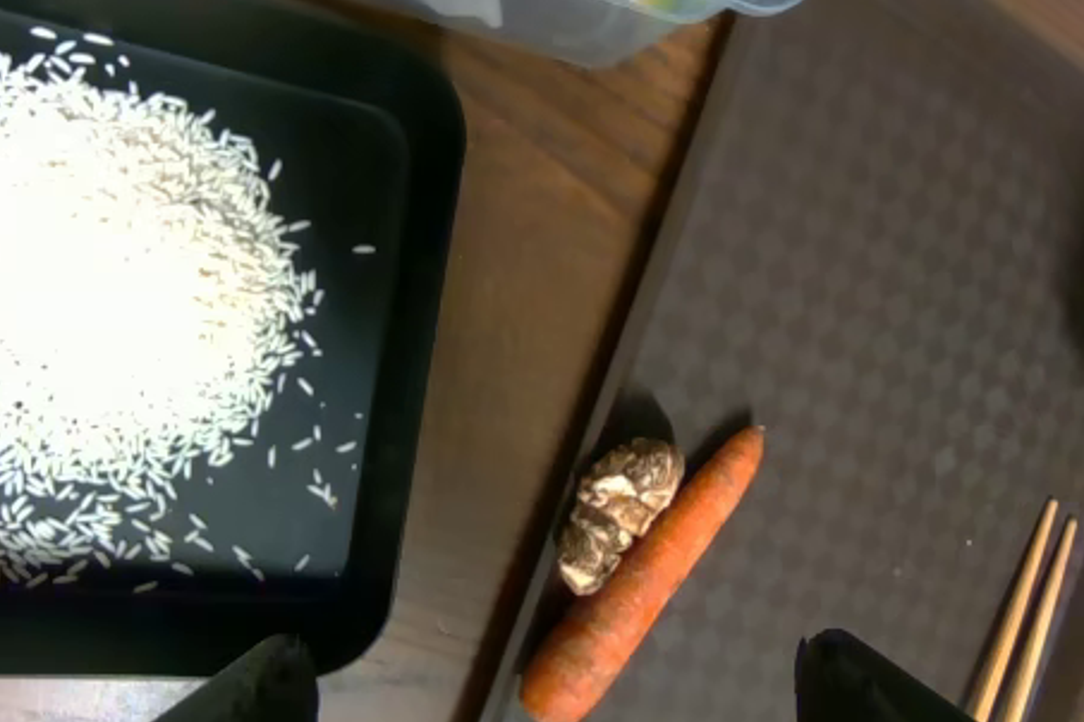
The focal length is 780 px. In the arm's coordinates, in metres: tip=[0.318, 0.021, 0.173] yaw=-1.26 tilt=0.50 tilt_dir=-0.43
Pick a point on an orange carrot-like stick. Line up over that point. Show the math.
Orange carrot-like stick: pixel (587, 649)
Spot straight below the gripper: (369, 449)
Offset right in the picture ≈ 0.070 m
Offset up in the picture ≈ -0.069 m
Picture right, in the arm's axes = (cos(yaw), sin(yaw)) = (cos(-1.26), sin(-1.26)) = (0.306, -0.952)
Picture up, in the arm's axes = (-sin(yaw), cos(yaw)) = (0.952, 0.306)
Move = offset right × picture right + offset up × picture up = 0.070 × (0.306, -0.952) + (-0.069) × (0.952, 0.306) = (-0.044, -0.088) m
New position = tip + move = (0.318, 0.021) + (-0.044, -0.088) = (0.274, -0.067) m
Length of the move = √((-0.044)² + (-0.088)²) = 0.098 m
Lined up before moving (within 0.02 m)? 0.098 ≥ 0.02, so no
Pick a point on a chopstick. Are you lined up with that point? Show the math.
Chopstick: pixel (996, 663)
Spot straight below the gripper: (369, 449)
Offset right in the picture ≈ 0.291 m
Offset up in the picture ≈ -0.115 m
Picture right, in the arm's axes = (cos(yaw), sin(yaw)) = (cos(-1.26), sin(-1.26)) = (0.306, -0.952)
Picture up, in the arm's axes = (-sin(yaw), cos(yaw)) = (0.952, 0.306)
Move = offset right × picture right + offset up × picture up = 0.291 × (0.306, -0.952) + (-0.115) × (0.952, 0.306) = (-0.020, -0.312) m
New position = tip + move = (0.318, 0.021) + (-0.020, -0.312) = (0.298, -0.291) m
Length of the move = √((-0.020)² + (-0.312)²) = 0.313 m
Lined up (within 0.02 m)? 0.313 ≥ 0.02, so no
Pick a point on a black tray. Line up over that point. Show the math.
Black tray: pixel (348, 111)
Spot straight below the gripper: (369, 449)
Offset right in the picture ≈ -0.006 m
Offset up in the picture ≈ 0.110 m
Picture right, in the arm's axes = (cos(yaw), sin(yaw)) = (cos(-1.26), sin(-1.26)) = (0.306, -0.952)
Picture up, in the arm's axes = (-sin(yaw), cos(yaw)) = (0.952, 0.306)
Move = offset right × picture right + offset up × picture up = -0.006 × (0.306, -0.952) + 0.110 × (0.952, 0.306) = (0.103, 0.039) m
New position = tip + move = (0.318, 0.021) + (0.103, 0.039) = (0.421, 0.060) m
Length of the move = √(0.103² + 0.039²) = 0.110 m
Lined up before moving (within 0.02 m)? 0.110 ≥ 0.02, so no
